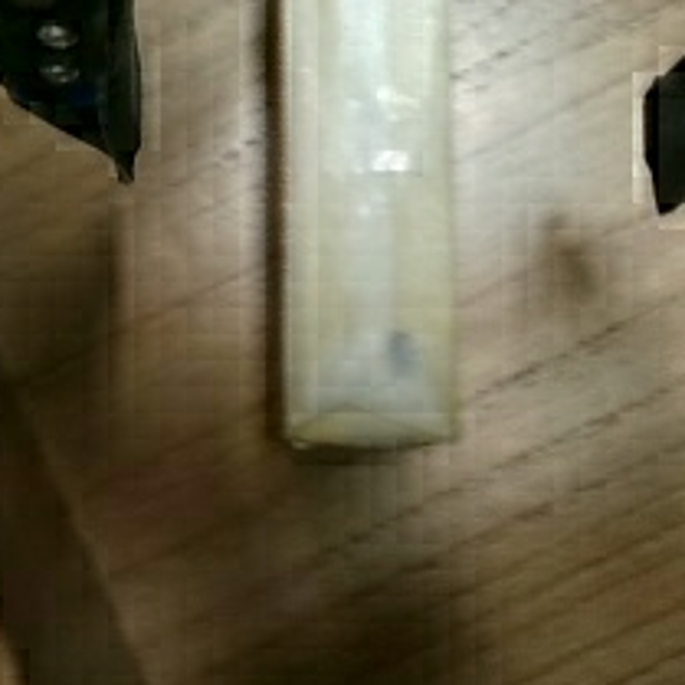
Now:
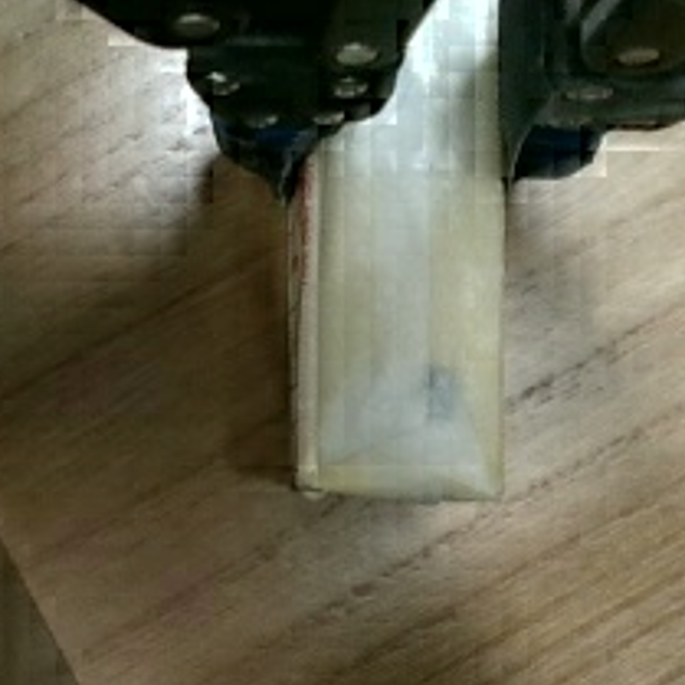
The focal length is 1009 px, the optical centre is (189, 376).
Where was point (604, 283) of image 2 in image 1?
[584, 286]
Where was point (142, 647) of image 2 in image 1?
[168, 575]
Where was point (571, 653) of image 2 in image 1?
[541, 604]
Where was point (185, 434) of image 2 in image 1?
[214, 397]
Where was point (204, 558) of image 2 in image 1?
[225, 503]
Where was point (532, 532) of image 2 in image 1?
[510, 497]
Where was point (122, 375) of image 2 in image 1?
[165, 345]
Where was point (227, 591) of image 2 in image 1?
[243, 532]
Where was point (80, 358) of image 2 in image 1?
[130, 330]
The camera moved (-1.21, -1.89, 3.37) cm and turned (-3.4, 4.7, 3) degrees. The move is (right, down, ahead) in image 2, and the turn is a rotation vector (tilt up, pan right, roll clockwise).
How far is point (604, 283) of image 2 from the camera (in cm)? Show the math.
Match in image 1: (584, 286)
Lens distortion: small
Without the rotation = (584, 286) rotated by (3.4, -4.7, -3) degrees = (487, 211)
Disparity in x = 487 − 604 = -117 px
Pixels from centre = 487 − 189 = 298 px
Depth = (focal length × move right − pixels from centre × move ahead) / disparity = (1009 × (-1.21) − 298 × 3.37) / (-117) = (-1220.89 − 1004.26) / (-117) = -2225.15 / (-117) = 19.0 cm
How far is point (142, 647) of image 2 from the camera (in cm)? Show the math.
Match in image 1: (168, 575)
Lens distortion: small
Without the rotation = (168, 575) rotated by (3.4, -4.7, -3) degrees = (94, 517)
Disparity in y = 517 − 647 = -130 px
Pixels from centre = 517 − 376 = 141 px
Depth = (focal length × move down − pixels from centre × move ahead) / disparity = (1009 × (-1.89) − 141 × 3.37) / (-130) = (-1907.01 − 475.17) / (-130) = -2382.18 / (-130) = 18.3 cm
